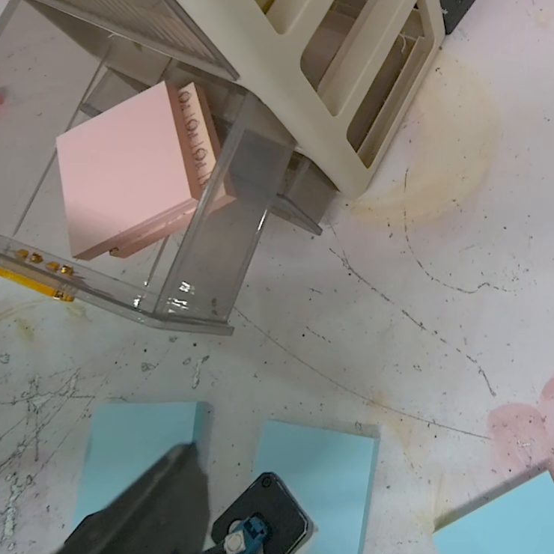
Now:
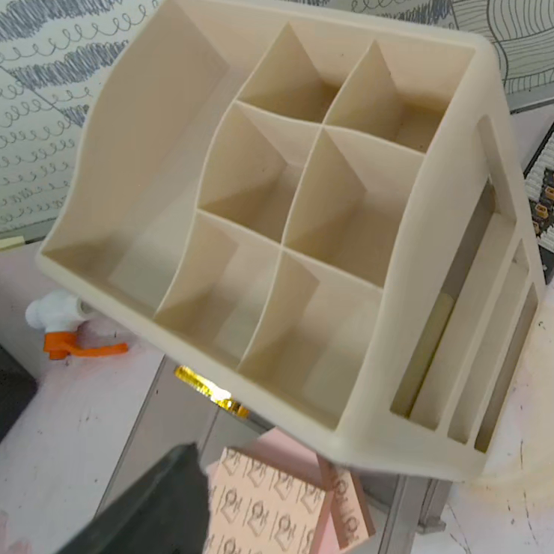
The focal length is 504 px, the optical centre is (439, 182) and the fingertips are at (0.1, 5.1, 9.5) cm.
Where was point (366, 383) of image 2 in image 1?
out of view
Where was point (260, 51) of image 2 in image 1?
out of view
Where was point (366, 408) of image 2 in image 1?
out of view
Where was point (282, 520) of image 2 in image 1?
[124, 136]
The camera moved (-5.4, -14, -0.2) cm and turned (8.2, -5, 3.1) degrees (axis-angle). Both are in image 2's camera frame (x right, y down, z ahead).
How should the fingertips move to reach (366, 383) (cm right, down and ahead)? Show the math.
Match in image 1: out of view, so can't triangulate
Depth ≈ 17.9 cm
Right of the camera ≈ -2.6 cm
Down from the camera ≈ 6.7 cm
Offset = (right, down, depth) − fingertips = (-2.6, 6.7, 17.9) − (0.1, 5.1, 9.5) = (-2.7, 1.6, 8.4) cm
Would closing now pinch that exact spot? no
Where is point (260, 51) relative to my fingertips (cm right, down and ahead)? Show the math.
Match in image 1: out of view, so can't triangulate
Depth ≈ 28.9 cm
Right of the camera ≈ -10.2 cm
Down from the camera ≈ -7.0 cm
Offset = (right, down, depth) − fingertips = (-10.2, -7.0, 28.9) − (0.1, 5.1, 9.5) = (-10.3, -12.1, 19.4) cm
Would closing now pinch that exact spot? no
